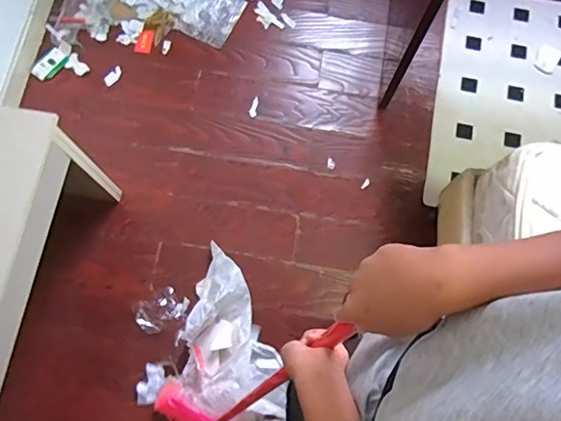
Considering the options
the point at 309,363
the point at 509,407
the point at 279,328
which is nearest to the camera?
the point at 509,407

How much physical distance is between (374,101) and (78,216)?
1.006m

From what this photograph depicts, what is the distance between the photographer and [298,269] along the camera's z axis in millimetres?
1372

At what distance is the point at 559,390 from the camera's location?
0.247 metres

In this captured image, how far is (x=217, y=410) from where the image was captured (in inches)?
46.83

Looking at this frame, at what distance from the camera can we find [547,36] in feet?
5.195

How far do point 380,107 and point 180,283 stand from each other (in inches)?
32.54

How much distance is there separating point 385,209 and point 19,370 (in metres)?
1.125

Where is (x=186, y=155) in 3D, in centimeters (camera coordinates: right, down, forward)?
(-29.9, -17.4, 145.5)

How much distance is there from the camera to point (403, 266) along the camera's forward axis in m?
0.358

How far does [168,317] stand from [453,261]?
1.105m

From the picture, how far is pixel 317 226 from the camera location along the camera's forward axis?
1.401 m

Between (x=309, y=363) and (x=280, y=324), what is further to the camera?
(x=280, y=324)

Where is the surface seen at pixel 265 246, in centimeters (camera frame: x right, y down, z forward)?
(-4.6, 10.9, 138.7)

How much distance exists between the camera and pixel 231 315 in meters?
1.293

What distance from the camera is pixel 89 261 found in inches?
54.26

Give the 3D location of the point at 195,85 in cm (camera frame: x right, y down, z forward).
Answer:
(-28.0, -41.0, 150.6)

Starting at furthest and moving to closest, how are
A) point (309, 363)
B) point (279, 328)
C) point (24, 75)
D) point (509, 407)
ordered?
1. point (24, 75)
2. point (279, 328)
3. point (309, 363)
4. point (509, 407)

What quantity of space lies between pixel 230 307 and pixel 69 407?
1.661 ft

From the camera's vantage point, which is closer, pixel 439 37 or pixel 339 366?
pixel 339 366

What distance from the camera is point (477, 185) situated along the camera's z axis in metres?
1.079

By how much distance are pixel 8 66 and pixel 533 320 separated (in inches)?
64.64
